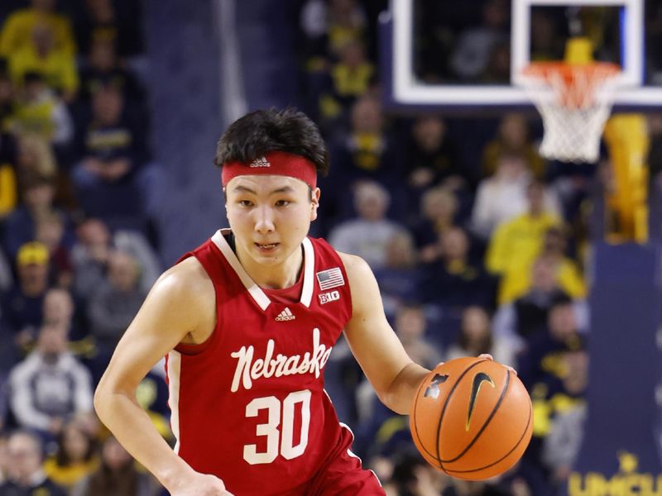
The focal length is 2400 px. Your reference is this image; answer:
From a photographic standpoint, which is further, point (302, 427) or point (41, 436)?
point (41, 436)

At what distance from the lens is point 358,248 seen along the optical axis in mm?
18203

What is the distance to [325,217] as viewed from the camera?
19312 mm

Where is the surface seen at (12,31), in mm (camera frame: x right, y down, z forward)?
(-2837, -1937, 21422)

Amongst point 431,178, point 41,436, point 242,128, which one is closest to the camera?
point 242,128

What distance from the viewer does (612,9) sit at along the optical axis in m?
13.9

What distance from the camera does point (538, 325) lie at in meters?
16.8

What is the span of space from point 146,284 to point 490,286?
102 inches

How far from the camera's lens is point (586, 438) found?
13.5 metres

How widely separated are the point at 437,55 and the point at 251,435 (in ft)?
44.1

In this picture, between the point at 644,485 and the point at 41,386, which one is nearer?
the point at 644,485

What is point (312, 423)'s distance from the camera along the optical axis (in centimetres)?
795

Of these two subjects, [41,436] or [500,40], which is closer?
[41,436]

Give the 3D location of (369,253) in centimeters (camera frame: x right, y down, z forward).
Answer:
(29, 4, 1817)

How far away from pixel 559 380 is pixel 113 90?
6.30 metres

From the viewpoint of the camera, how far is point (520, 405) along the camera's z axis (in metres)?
7.83

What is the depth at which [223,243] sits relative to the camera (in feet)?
25.5

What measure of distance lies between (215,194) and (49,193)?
1490mm

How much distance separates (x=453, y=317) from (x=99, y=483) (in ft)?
11.2

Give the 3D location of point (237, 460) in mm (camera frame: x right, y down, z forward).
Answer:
(-302, 683, 7730)

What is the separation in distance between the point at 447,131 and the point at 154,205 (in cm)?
248

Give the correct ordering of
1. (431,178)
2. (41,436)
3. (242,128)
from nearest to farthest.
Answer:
1. (242,128)
2. (41,436)
3. (431,178)

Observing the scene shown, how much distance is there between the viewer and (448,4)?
21391mm
